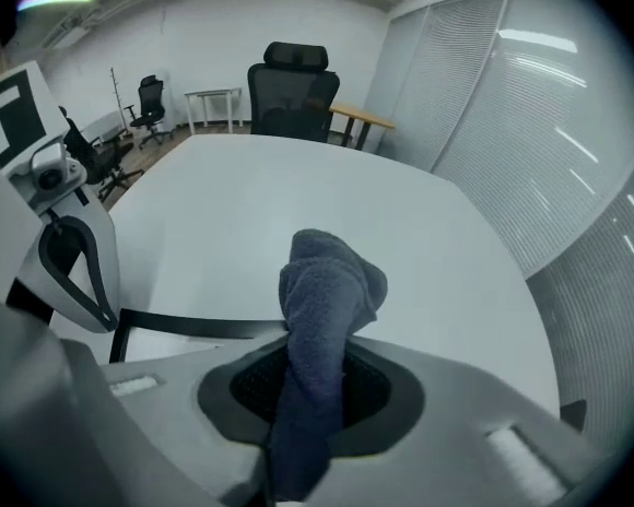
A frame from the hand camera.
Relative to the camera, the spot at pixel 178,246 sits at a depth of 6.3 inches.
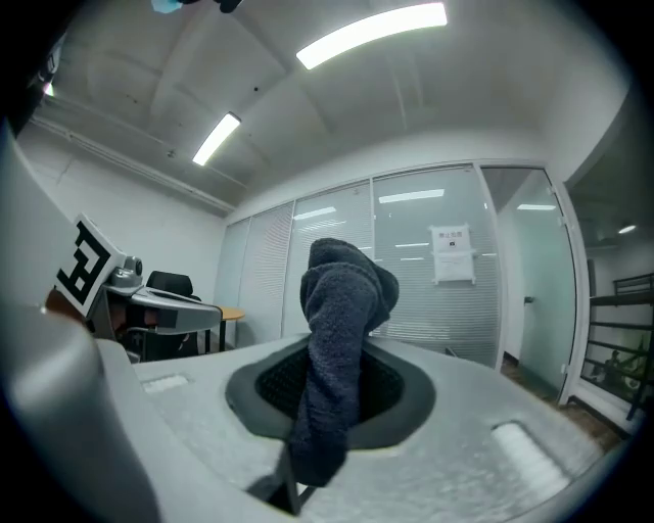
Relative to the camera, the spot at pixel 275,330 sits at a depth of 74.0 inches.
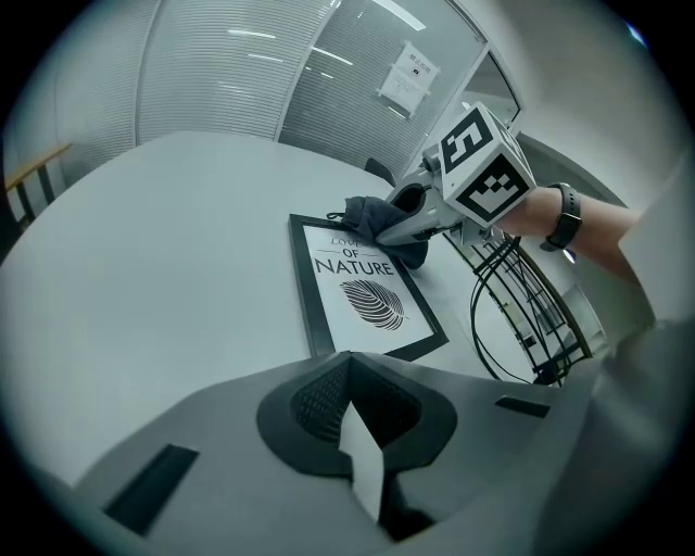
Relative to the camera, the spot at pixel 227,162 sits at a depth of 9.7 inches.
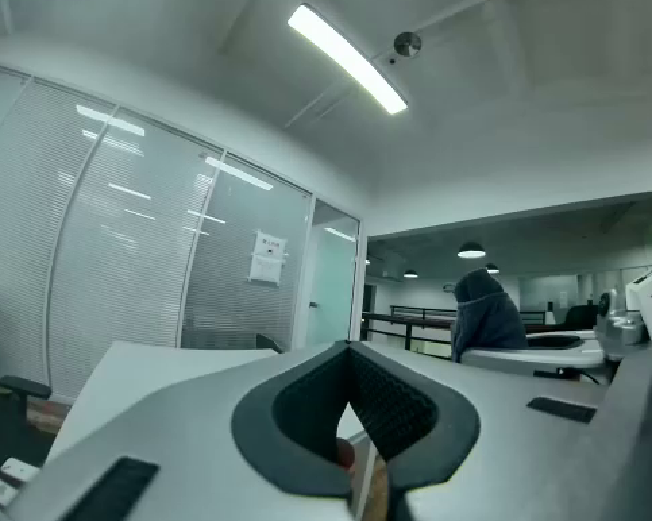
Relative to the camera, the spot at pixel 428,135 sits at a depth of 100.7 inches.
